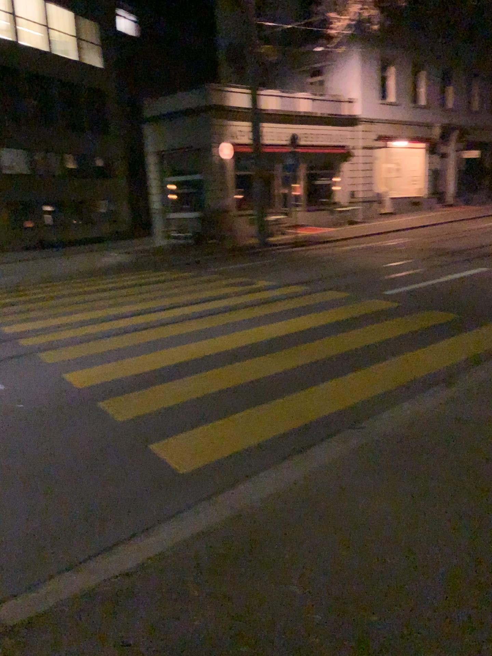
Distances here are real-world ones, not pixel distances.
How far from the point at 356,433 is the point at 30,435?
2.51m

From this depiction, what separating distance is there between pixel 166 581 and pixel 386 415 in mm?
2425

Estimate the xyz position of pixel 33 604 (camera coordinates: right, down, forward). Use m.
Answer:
(-0.94, 1.26, 2.41)

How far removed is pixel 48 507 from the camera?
10.9ft

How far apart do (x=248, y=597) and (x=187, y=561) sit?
44 centimetres

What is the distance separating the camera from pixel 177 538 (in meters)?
2.90

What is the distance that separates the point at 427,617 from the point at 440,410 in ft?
7.83

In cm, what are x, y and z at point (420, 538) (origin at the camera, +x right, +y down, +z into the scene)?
(86, 107, 269)

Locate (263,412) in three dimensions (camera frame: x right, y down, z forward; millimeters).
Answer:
(158, 763, 4531)

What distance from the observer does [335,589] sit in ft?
7.71

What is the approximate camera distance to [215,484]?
3.49 metres

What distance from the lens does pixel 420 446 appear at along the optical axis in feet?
12.3

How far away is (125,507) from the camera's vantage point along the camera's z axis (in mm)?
3281

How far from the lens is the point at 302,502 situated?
10.3 feet

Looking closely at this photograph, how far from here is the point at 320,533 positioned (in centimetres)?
280

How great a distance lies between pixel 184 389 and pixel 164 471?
133 cm

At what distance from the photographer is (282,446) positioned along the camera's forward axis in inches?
157
